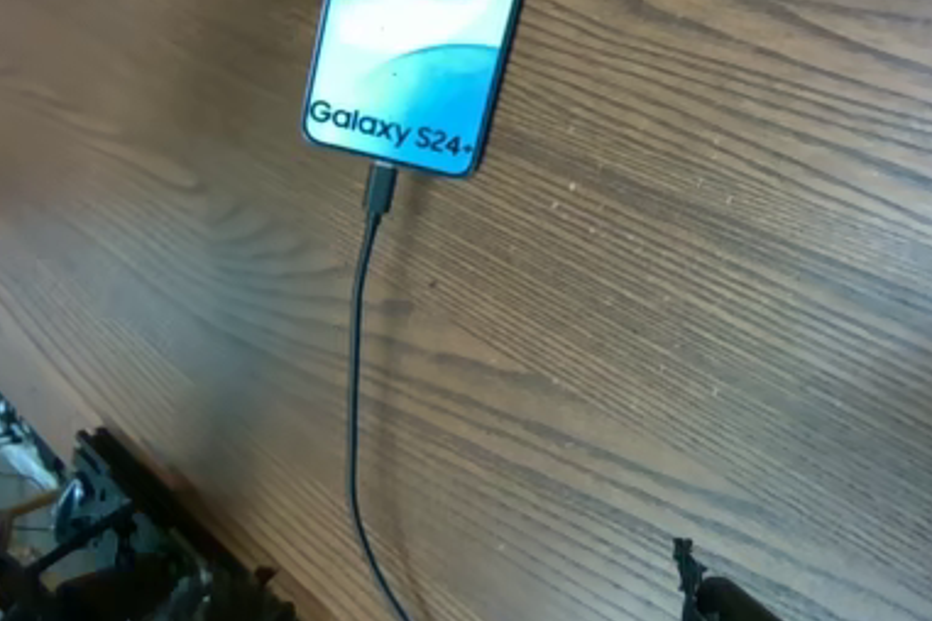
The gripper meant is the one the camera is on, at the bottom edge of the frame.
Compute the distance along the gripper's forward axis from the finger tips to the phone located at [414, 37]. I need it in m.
0.298 meters
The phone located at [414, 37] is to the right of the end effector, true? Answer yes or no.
no
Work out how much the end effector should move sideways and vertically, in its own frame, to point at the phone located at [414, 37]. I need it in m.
0.031 meters left, 0.041 meters up
